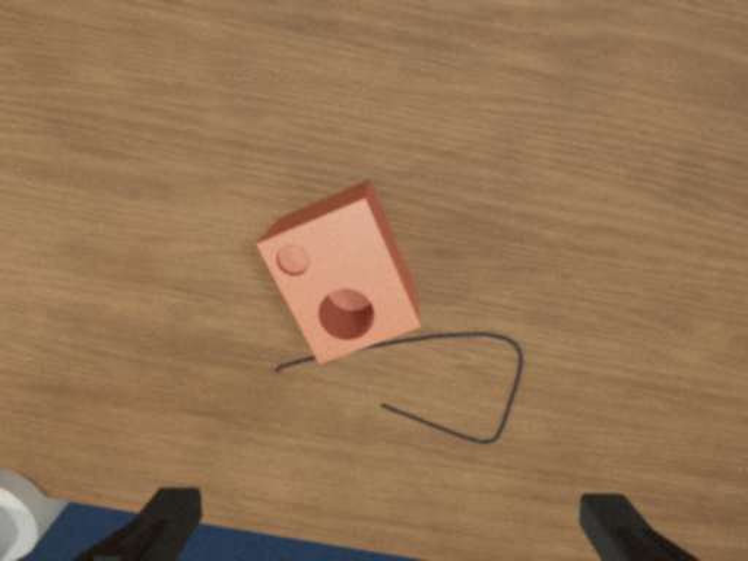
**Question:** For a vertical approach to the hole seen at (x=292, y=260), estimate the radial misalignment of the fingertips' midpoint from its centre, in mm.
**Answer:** 53

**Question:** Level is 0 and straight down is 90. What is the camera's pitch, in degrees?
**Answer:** 69

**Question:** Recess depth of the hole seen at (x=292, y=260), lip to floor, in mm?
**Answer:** 6

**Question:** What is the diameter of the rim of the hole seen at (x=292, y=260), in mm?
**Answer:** 18

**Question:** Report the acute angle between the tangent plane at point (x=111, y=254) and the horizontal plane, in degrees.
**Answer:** 0

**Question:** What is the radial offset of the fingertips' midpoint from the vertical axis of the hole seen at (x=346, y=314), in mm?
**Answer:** 36

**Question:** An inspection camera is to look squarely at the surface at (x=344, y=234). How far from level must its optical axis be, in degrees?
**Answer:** 90

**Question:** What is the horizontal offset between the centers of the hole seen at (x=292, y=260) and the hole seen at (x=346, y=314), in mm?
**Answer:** 44

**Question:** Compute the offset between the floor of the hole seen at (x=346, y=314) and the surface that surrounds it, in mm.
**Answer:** 42

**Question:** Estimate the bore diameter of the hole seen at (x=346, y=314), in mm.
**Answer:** 33

